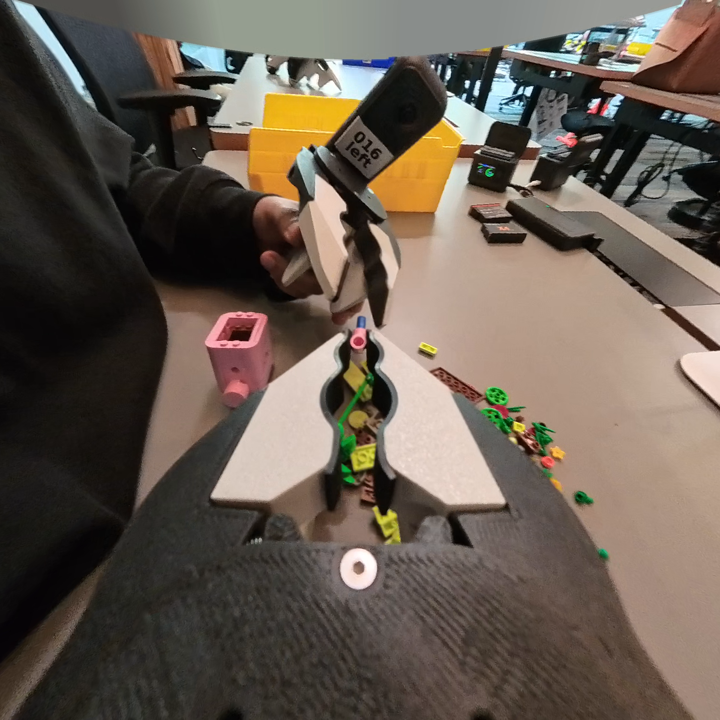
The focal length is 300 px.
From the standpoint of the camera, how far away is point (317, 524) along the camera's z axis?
0.18m

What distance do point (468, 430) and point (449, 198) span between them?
558mm

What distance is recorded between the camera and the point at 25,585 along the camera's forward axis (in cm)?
13.1

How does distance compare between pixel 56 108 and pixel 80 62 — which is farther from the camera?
pixel 80 62

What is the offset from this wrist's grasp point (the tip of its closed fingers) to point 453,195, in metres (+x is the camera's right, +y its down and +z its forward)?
(0.168, -0.279, 0.388)

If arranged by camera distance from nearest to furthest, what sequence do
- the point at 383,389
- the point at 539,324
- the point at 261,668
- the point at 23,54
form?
the point at 261,668, the point at 383,389, the point at 23,54, the point at 539,324

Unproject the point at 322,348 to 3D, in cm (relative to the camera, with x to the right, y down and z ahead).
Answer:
(-1.4, -0.4, 11.6)

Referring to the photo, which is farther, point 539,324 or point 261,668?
point 539,324

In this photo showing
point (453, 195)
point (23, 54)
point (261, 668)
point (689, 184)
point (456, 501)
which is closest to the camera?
point (261, 668)

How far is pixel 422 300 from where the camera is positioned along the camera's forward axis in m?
0.34

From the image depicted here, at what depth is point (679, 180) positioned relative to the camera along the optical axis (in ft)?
9.18

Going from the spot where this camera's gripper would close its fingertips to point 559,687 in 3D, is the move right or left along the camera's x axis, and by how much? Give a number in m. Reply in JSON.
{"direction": "right", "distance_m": 0.025}

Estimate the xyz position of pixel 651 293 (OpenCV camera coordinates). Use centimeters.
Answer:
(36.9, -8.4, 38.2)

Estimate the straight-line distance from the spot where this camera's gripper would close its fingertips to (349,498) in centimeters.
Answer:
11.4

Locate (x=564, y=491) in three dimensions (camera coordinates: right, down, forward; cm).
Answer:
(14.2, 9.1, 21.0)

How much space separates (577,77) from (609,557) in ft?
8.90

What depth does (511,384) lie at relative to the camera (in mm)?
268

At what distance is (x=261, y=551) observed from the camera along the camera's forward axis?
0.05 meters

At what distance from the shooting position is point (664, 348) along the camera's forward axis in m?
0.31

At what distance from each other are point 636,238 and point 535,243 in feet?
0.60

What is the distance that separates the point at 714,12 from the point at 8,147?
2499mm

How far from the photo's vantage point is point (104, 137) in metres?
0.28

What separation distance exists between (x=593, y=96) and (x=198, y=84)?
7.117ft

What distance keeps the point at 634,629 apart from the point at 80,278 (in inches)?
15.14

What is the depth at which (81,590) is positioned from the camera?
159 millimetres

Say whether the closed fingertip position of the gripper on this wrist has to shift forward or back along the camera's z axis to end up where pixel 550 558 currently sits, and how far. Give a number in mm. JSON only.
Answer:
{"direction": "back", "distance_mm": 98}

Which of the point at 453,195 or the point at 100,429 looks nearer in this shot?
the point at 100,429
